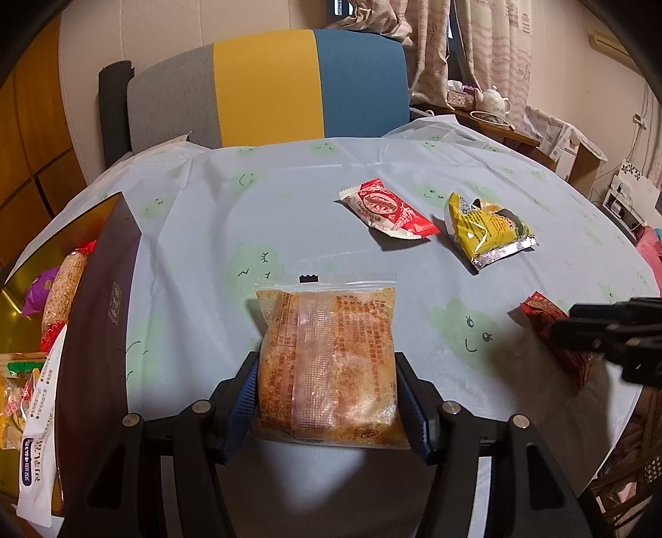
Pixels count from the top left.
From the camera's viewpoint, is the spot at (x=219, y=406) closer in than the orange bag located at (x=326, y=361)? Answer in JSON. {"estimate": true}
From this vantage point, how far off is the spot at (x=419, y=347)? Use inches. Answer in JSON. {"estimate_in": 5.1}
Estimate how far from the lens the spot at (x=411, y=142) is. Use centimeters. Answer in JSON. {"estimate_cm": 40.3}
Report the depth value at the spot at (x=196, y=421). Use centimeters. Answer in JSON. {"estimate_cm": 6.3}
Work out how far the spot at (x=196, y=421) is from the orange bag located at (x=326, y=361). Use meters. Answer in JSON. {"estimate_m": 0.054}
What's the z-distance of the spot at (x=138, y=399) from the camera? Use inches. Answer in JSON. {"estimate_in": 4.1}
